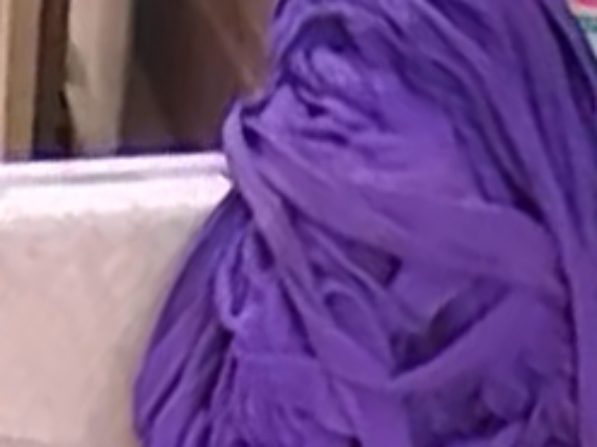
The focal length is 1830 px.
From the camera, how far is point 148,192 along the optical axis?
681 millimetres

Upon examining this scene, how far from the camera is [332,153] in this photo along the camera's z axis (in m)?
0.60

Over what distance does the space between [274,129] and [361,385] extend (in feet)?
0.32

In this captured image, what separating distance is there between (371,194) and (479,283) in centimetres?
4.5

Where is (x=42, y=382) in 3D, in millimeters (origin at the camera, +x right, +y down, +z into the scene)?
(-97, 60, 691)

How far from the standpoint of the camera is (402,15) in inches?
23.94

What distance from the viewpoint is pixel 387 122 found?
601mm

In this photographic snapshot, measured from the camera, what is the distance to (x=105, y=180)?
2.261 ft

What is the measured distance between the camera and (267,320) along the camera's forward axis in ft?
1.99

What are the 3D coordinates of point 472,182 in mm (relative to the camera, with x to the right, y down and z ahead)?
(57, -13, 597)

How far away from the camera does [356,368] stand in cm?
58.7

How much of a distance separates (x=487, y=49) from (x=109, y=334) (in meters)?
0.18

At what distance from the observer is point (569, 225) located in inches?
23.96

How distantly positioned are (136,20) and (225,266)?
6.091 ft

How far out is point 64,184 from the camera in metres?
0.69

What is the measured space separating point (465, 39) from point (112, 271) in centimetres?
16.3

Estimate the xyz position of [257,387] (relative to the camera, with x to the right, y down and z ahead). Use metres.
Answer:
(-0.014, 0.055, 0.606)
